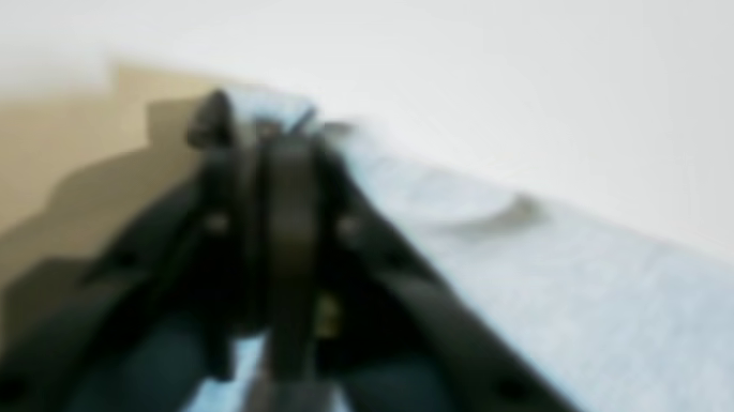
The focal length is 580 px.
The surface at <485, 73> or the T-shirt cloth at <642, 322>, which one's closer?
surface at <485, 73>
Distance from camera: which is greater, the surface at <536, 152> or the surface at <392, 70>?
surface at <536, 152>
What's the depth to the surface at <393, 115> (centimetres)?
14.3
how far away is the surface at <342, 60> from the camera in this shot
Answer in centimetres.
13.6
